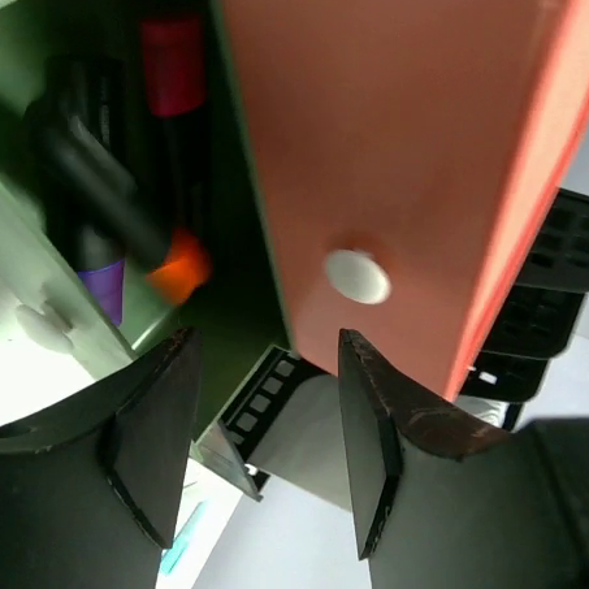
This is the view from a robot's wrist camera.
Input: From the fingertips, how far forward (along the gripper axis) is the red marker at (173, 69)? Roughly is fine.
Output: 9 cm
Input: what sideways move puts the gripper in line with the orange cap? Roughly is fine.
Output: Left 4 cm
Input: right of the claw: the red marker at (173, 69)? Write 1 for yes and 0 for no.
Output: 0
Input: left or right of the jaws: the black marker at (89, 147)
Output: Left
Input: The black marker at (89, 147): how far in front of the fingers, along the direction the hand points? Roughly is fine.
Output: 6 cm
Input: how far ahead along the gripper direction is the orange cap
Roughly is fine.
Output: 6 cm
